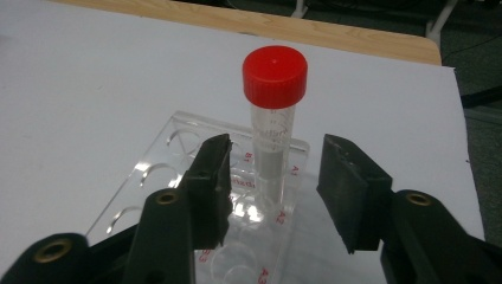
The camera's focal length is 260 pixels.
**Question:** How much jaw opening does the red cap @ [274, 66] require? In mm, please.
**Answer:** 19 millimetres

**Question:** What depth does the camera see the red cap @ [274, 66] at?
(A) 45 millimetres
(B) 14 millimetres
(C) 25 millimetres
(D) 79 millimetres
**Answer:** (D)

